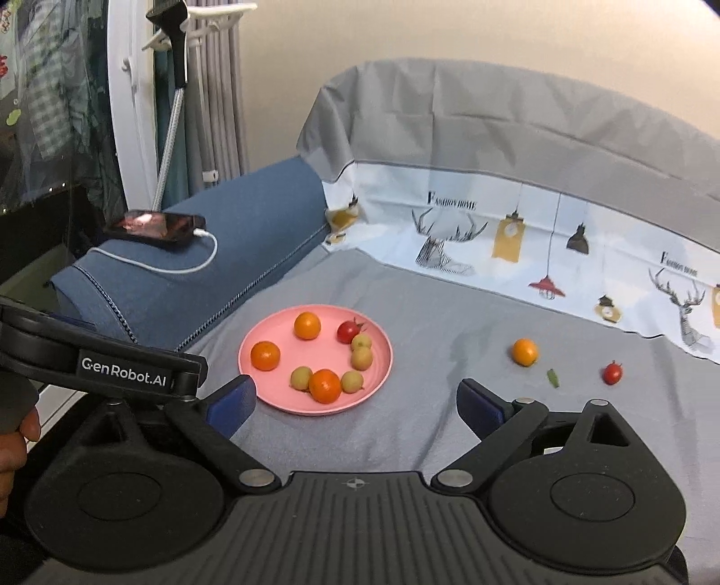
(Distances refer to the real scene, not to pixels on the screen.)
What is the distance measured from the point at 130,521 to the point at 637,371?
627mm

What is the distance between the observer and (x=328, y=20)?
742mm

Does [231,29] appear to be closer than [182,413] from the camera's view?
No

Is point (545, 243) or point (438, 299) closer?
point (438, 299)

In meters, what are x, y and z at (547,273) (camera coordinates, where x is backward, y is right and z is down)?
(-0.632, 0.403, -0.059)

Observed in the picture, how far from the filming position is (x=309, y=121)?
766mm

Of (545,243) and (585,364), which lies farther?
(545,243)

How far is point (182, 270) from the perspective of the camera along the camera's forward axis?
0.370 meters

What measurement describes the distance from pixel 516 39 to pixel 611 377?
792mm

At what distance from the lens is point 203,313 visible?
1.448 feet

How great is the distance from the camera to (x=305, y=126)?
781 mm

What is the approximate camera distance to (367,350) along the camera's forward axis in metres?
0.439

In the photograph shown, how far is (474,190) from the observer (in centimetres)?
67.3

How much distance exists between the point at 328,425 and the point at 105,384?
302 millimetres

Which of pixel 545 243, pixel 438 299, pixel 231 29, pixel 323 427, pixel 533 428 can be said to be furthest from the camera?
pixel 231 29

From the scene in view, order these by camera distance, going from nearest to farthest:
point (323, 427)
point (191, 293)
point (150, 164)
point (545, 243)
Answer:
point (323, 427)
point (191, 293)
point (545, 243)
point (150, 164)

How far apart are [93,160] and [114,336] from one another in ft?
5.591

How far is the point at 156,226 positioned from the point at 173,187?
1.844 ft

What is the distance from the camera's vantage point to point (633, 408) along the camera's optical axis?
0.350 m

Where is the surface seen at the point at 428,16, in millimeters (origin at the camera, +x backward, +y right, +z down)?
(-637, 187, -754)

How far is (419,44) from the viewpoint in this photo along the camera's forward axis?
0.695m

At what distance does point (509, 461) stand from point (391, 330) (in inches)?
17.78

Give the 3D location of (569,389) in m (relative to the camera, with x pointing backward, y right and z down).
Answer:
(-0.399, 0.302, 0.125)
